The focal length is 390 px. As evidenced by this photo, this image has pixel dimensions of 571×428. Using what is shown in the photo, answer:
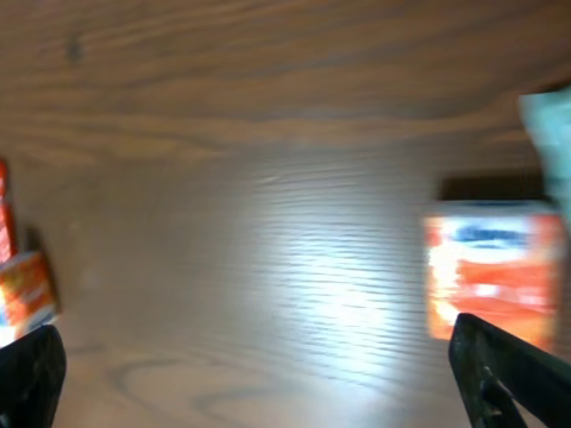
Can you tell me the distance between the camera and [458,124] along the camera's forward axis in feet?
0.67

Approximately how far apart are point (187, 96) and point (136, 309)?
19.2 cm

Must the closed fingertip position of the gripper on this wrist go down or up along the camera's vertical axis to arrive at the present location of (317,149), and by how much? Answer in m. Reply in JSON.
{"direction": "up", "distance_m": 0.073}

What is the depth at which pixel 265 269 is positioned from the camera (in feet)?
0.89

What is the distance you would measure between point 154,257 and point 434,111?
22.2cm

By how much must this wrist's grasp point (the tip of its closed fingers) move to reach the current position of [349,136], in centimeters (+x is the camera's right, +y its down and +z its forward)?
(4.5, -7.8, 12.8)

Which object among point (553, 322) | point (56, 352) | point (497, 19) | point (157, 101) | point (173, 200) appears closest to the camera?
point (56, 352)

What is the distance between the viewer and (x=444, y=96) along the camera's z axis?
201 millimetres

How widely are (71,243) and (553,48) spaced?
35.5cm

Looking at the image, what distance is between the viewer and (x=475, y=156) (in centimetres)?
20.6

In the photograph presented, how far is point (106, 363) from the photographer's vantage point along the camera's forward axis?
0.37m

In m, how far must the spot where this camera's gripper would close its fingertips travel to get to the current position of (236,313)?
0.20

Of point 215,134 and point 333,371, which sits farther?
point 333,371

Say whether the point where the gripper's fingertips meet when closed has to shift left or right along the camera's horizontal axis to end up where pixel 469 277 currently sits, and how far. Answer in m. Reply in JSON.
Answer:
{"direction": "right", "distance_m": 0.101}

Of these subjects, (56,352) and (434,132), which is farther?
(434,132)

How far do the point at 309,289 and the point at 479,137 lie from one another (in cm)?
13.6

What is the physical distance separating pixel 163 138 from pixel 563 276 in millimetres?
248

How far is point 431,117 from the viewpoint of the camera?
0.677 ft

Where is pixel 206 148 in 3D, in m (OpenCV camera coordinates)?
(-0.053, -0.044, 0.253)

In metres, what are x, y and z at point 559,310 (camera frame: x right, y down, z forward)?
(0.146, 0.052, 0.220)

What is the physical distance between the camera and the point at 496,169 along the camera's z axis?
20.5cm

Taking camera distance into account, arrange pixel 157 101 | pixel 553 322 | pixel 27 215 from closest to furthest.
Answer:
pixel 553 322
pixel 157 101
pixel 27 215

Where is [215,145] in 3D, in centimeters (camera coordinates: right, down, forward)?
(-4.6, -4.5, 25.0)

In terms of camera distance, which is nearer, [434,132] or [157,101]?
[434,132]

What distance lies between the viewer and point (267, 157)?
0.24 metres

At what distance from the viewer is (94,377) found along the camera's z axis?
38.3 cm

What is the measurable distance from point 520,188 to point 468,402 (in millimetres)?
147
